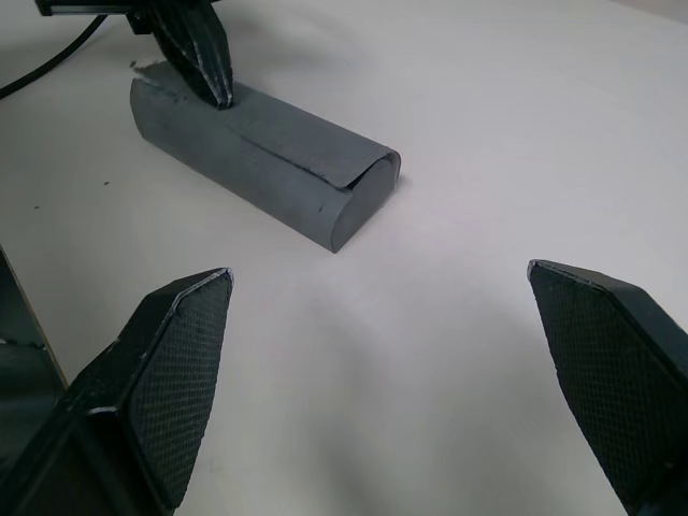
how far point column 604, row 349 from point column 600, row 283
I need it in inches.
0.5 in
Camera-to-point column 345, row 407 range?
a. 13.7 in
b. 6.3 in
b
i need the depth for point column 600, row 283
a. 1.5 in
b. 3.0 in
b
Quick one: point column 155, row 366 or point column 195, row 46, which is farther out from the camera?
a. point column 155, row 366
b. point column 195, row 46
b
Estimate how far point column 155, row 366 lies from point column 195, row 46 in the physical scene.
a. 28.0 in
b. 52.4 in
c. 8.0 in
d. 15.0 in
c
